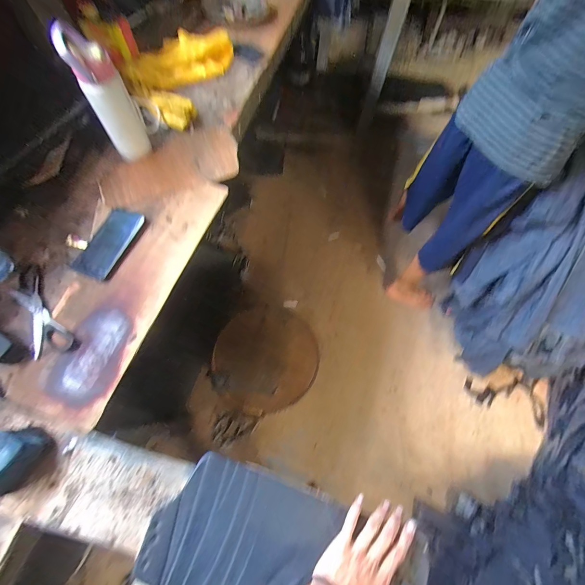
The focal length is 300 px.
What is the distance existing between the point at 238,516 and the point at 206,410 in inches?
31.28

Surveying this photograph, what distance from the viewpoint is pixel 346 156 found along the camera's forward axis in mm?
1685

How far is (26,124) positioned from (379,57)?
1484 mm

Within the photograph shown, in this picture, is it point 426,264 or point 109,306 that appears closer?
point 109,306

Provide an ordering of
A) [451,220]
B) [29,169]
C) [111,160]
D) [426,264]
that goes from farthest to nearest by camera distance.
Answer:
[426,264] → [451,220] → [111,160] → [29,169]

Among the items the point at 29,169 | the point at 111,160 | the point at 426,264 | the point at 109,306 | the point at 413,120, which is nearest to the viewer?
the point at 109,306

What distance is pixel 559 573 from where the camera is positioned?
0.900 meters

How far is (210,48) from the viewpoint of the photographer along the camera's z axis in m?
0.832

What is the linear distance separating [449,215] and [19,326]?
1199 millimetres

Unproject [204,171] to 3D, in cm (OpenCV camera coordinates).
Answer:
(-20.7, -28.4, 69.7)

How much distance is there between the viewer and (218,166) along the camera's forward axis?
704 millimetres

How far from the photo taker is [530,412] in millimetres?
1314

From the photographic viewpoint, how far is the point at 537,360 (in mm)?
1079

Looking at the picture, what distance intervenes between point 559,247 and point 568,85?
1.404 ft

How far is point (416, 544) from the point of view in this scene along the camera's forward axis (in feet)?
1.548

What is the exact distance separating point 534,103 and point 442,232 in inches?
17.16

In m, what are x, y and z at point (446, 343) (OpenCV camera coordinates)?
(0.730, 0.240, 1.408)

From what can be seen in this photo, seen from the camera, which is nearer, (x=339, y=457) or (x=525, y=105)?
(x=525, y=105)

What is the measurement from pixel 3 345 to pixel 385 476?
124.7 centimetres

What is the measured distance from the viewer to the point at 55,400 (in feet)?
1.632

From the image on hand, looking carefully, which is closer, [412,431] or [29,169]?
[29,169]

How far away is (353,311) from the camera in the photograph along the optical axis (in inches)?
56.39

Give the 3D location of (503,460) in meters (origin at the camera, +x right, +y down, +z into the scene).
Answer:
(0.882, 0.701, 1.242)
